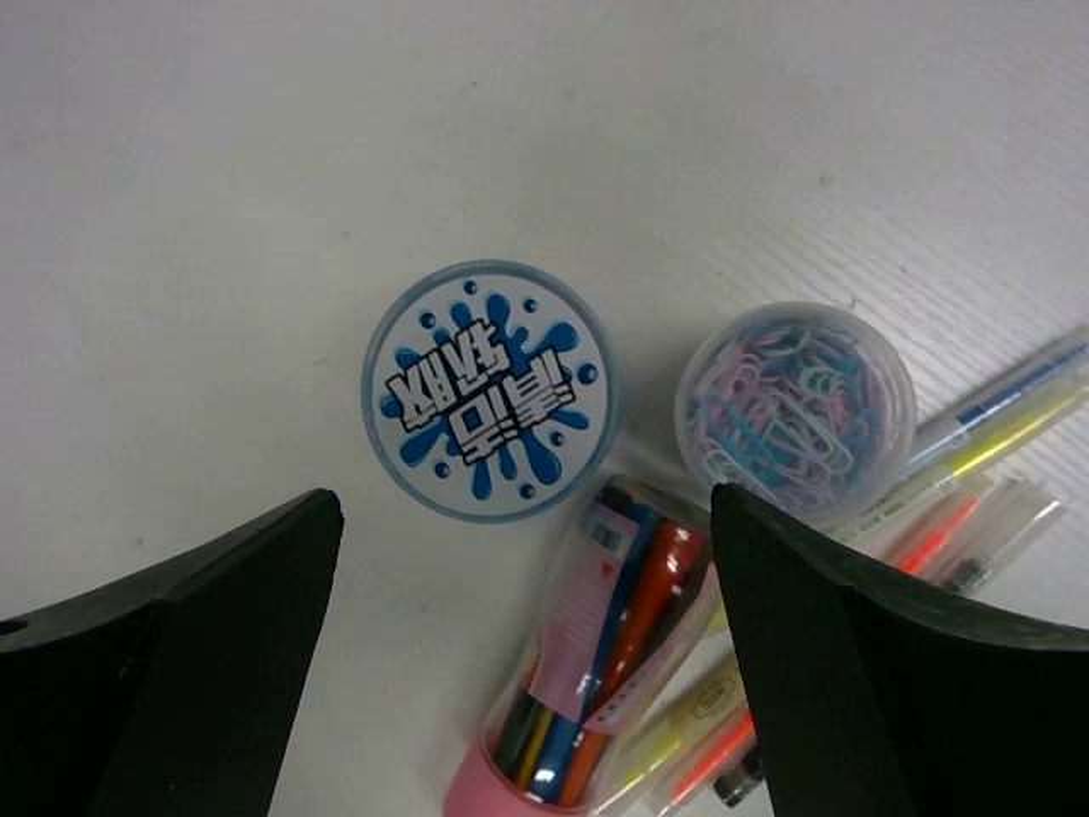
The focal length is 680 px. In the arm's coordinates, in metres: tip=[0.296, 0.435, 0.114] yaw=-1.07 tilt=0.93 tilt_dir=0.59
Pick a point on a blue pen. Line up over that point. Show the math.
Blue pen: pixel (946, 433)
Where the gripper would land: (531, 497)
Offset right in the picture ≈ 0.120 m
Offset up in the picture ≈ 0.014 m
Picture right, in the arm's axes = (cos(yaw), sin(yaw)) = (cos(-1.07), sin(-1.07)) = (0.480, -0.877)
Picture up, in the arm's axes = (-sin(yaw), cos(yaw)) = (0.877, 0.480)
Move = offset right × picture right + offset up × picture up = 0.120 × (0.480, -0.877) + 0.014 × (0.877, 0.480) = (0.070, -0.099) m
Target = tip + move = (0.296, 0.435) + (0.070, -0.099) = (0.366, 0.336) m
Length of the move = √(0.070² + (-0.099)²) = 0.121 m
Lined up to begin with (within 0.02 m)? 0.121 ≥ 0.02, so no
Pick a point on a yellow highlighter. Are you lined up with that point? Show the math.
Yellow highlighter: pixel (683, 724)
Where the gripper would land: (531, 497)
Offset right in the picture ≈ 0.038 m
Offset up in the picture ≈ -0.080 m
Picture right, in the arm's axes = (cos(yaw), sin(yaw)) = (cos(-1.07), sin(-1.07)) = (0.480, -0.877)
Picture up, in the arm's axes = (-sin(yaw), cos(yaw)) = (0.877, 0.480)
Move = offset right × picture right + offset up × picture up = 0.038 × (0.480, -0.877) + (-0.080) × (0.877, 0.480) = (-0.052, -0.072) m
Target = tip + move = (0.296, 0.435) + (-0.052, -0.072) = (0.244, 0.363) m
Length of the move = √((-0.052)² + (-0.072)²) = 0.089 m
Lined up (within 0.02 m)? 0.089 ≥ 0.02, so no
